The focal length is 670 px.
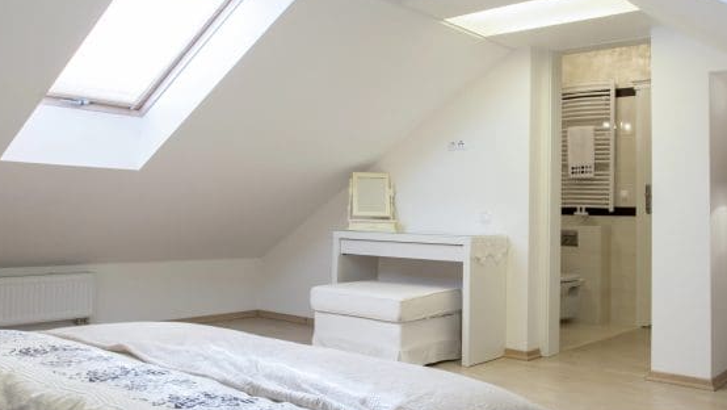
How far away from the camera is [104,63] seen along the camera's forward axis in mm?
4400

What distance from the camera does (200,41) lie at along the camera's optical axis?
4351 millimetres

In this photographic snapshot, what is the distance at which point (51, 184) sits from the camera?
443cm

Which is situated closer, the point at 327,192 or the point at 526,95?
the point at 526,95

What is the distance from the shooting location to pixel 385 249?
495cm

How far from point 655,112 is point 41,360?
3.56m

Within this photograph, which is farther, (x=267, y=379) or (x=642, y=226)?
(x=642, y=226)

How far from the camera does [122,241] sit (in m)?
5.37

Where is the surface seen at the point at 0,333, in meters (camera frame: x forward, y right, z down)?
(2.37, -1.18, 0.42)

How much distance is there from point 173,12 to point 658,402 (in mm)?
3607

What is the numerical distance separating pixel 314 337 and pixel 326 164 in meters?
1.43

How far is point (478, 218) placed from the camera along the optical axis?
5.00 metres

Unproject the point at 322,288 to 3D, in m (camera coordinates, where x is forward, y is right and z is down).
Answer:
(4.83, -0.28, 0.59)

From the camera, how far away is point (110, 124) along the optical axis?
460cm

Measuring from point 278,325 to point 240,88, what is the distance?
8.46 ft

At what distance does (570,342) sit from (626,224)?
169 cm

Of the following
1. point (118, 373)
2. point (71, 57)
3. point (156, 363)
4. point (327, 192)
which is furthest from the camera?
point (327, 192)

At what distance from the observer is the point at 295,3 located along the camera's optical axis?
150 inches

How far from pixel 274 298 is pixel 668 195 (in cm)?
382

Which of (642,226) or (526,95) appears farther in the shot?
(642,226)

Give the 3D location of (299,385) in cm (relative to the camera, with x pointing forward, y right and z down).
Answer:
(191, -17, 51)

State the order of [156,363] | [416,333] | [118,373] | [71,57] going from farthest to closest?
[416,333]
[71,57]
[156,363]
[118,373]

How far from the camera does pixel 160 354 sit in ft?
7.45
